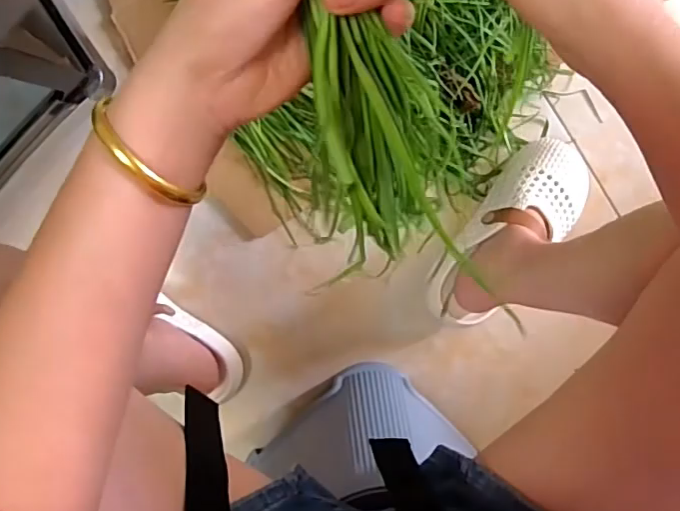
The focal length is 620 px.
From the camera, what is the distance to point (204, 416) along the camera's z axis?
0.427m

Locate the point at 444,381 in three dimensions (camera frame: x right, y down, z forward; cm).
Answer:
(12.3, 15.1, 71.6)

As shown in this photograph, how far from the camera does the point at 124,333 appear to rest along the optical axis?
0.846ft

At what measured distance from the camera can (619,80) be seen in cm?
20.2

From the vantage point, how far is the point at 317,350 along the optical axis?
2.382ft

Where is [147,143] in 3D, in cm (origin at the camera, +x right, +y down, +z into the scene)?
(-8.0, -4.6, 24.0)

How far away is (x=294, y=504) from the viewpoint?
41.5 centimetres

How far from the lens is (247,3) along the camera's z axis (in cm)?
22.6

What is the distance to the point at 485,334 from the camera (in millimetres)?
720

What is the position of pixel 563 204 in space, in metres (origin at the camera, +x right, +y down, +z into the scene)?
(0.246, -0.059, 0.650)

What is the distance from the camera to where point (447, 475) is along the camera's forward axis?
45.7cm

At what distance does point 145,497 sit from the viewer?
13.23 inches
